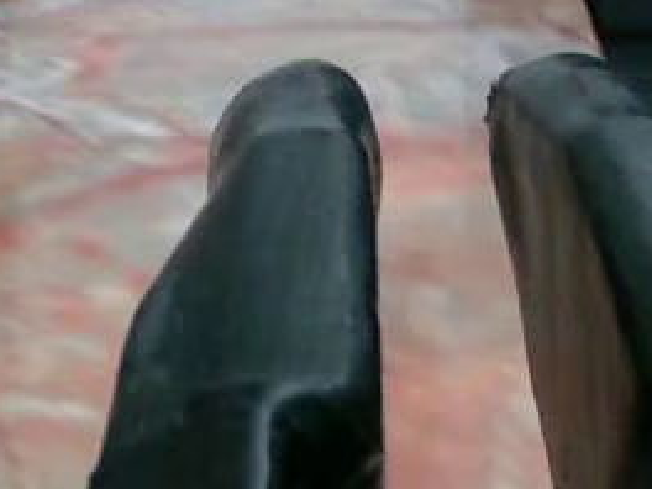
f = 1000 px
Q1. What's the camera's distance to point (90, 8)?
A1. 87.7 centimeters

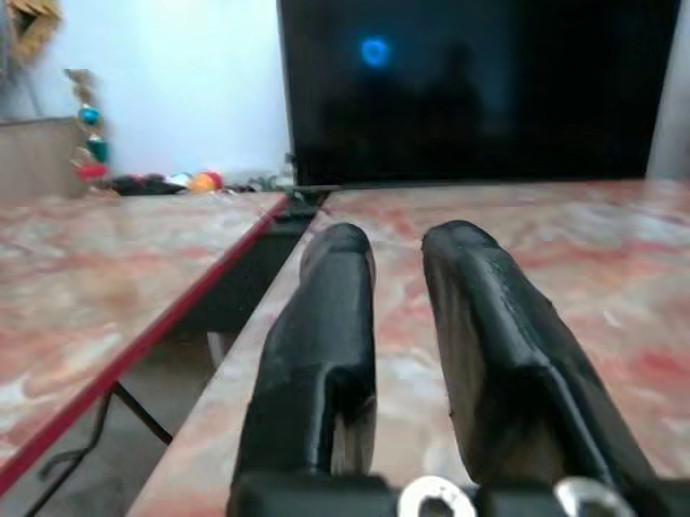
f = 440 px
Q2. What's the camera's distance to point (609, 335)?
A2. 35.3 centimeters

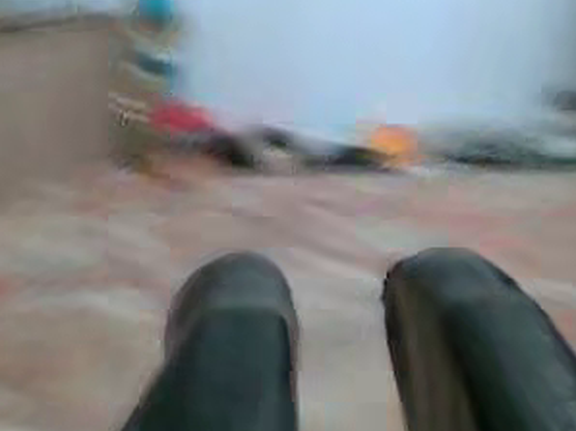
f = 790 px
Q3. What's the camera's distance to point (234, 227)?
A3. 83.8 centimeters

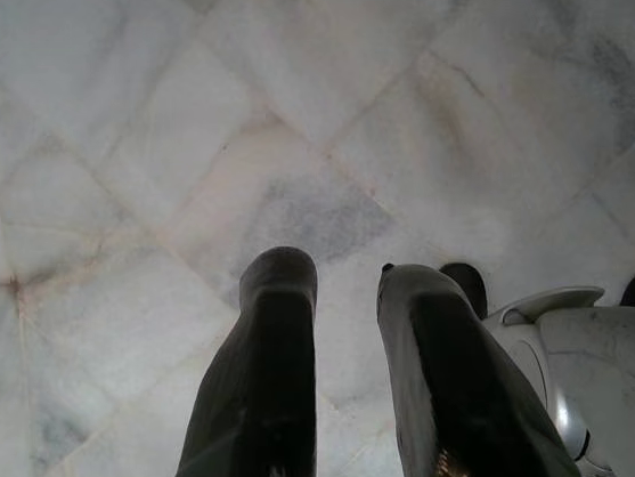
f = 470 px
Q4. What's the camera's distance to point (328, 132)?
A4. 64.6 centimeters

